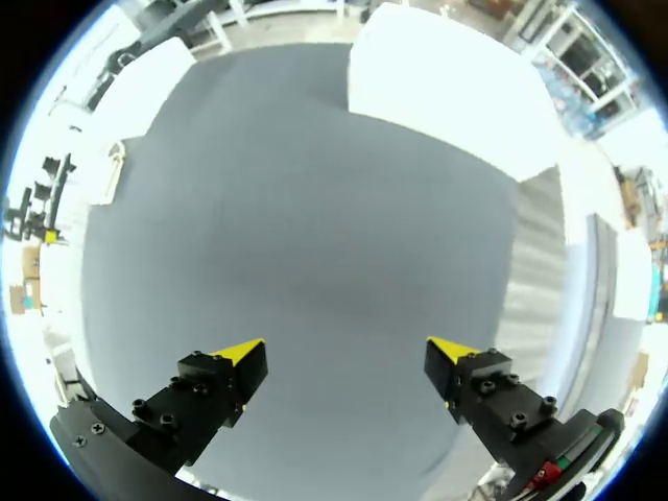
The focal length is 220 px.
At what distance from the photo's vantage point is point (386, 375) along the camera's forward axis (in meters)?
0.32

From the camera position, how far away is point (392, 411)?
316 mm

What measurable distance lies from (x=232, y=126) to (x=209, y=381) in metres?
0.46

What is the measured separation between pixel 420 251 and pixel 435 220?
0.191ft

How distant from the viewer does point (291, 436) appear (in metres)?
0.31

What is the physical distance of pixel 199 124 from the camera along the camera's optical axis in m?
0.35

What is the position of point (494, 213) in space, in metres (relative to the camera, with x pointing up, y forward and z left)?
(0.086, 0.337, -0.276)

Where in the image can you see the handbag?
(111, 170)

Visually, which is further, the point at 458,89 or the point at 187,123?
the point at 187,123

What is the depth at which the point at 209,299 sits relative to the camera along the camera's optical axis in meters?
0.33

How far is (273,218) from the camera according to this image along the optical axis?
336 millimetres

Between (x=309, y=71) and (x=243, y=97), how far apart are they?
0.16 meters

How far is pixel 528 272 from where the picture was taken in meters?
0.33

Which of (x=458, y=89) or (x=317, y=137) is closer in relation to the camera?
(x=458, y=89)

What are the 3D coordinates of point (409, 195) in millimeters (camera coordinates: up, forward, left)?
(104, 338, -105)

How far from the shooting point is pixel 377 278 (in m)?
0.33

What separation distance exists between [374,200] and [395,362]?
0.851ft
